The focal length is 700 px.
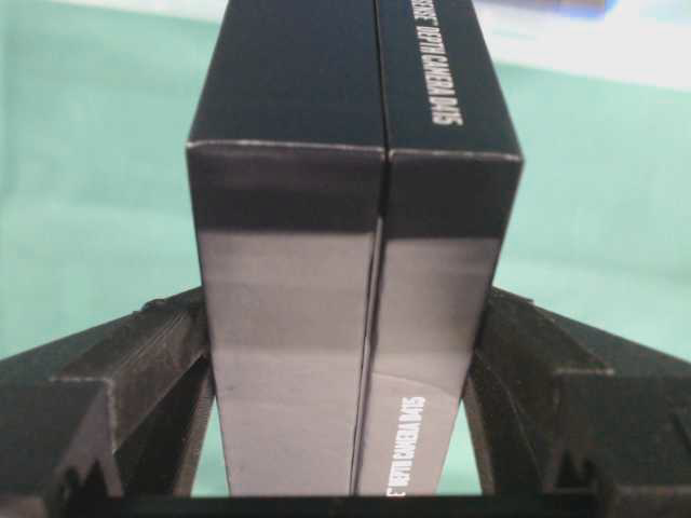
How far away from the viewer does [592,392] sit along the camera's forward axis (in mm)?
86

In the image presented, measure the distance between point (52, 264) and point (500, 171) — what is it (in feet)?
1.406

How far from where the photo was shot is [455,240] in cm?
10.9

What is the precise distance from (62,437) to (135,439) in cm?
4.3

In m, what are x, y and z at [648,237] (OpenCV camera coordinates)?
(0.200, -0.020, 0.457)

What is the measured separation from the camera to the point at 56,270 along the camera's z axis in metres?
0.472

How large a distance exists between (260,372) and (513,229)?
349mm

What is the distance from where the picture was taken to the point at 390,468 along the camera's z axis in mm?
155

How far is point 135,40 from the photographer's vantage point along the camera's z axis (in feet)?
1.371

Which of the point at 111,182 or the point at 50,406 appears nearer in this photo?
the point at 50,406

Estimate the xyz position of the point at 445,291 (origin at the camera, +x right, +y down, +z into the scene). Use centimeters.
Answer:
(1.7, 0.4, 11.8)

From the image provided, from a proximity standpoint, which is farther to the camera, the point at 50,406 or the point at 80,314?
the point at 80,314

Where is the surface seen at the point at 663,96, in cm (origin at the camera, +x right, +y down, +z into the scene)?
(19.6, -10.5, 42.6)

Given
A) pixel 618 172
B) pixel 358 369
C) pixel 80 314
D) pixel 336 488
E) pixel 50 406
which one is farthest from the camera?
pixel 80 314

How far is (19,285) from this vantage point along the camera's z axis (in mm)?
476

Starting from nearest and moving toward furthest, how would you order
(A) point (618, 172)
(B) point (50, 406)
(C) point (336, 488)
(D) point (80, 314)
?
(B) point (50, 406)
(C) point (336, 488)
(A) point (618, 172)
(D) point (80, 314)

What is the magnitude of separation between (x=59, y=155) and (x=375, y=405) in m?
0.367

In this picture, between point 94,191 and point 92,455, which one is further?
point 94,191

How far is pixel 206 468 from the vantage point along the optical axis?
527 mm

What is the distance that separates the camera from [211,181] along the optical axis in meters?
0.099

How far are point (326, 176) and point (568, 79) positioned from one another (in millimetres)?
366

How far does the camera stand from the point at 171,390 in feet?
0.422
